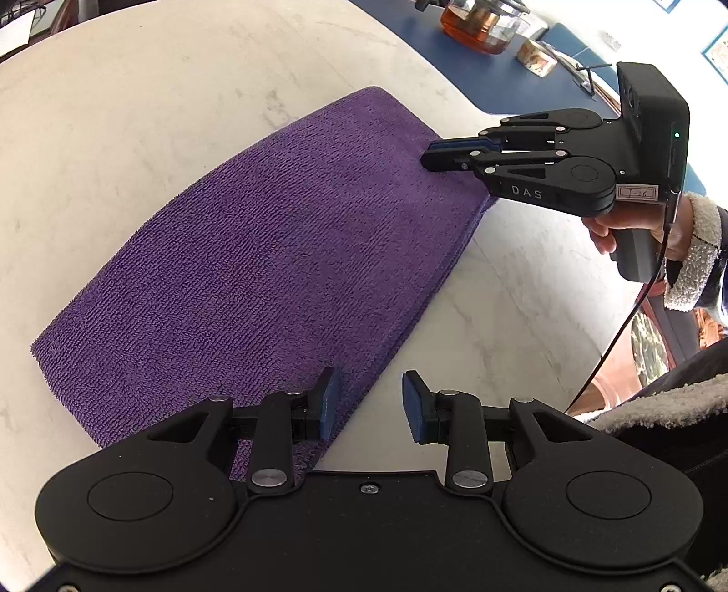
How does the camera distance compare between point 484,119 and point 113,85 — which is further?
point 484,119

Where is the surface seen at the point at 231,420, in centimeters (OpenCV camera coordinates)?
(-4.0, 3.6, 9.0)

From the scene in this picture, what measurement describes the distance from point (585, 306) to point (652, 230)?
0.102 metres

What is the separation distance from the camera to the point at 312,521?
0.147 ft

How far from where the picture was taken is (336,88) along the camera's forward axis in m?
0.282

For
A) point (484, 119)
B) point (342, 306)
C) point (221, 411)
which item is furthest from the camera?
point (484, 119)

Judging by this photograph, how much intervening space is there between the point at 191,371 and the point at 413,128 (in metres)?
0.243

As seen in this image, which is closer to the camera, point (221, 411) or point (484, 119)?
point (221, 411)

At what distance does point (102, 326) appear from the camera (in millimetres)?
129

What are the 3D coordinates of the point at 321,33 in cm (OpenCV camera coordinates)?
(-5.9, -33.1, 33.0)

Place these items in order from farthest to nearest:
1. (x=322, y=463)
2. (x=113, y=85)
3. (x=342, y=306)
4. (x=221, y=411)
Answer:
1. (x=113, y=85)
2. (x=342, y=306)
3. (x=322, y=463)
4. (x=221, y=411)

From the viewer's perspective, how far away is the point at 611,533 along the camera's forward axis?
3.3 centimetres

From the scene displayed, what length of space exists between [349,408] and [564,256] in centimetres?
24.2

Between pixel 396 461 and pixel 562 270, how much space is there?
0.715 ft

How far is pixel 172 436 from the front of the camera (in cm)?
7.3

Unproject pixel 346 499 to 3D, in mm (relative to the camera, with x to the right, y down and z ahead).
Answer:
(-4, 34, 50)

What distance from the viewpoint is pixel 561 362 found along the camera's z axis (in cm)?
22.5

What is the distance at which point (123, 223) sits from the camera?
0.169 meters

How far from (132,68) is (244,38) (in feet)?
0.433

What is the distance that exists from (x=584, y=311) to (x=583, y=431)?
23.7 centimetres

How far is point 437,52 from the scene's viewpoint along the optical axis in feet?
1.295

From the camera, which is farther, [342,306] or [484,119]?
[484,119]

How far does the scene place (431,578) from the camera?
0.034 metres
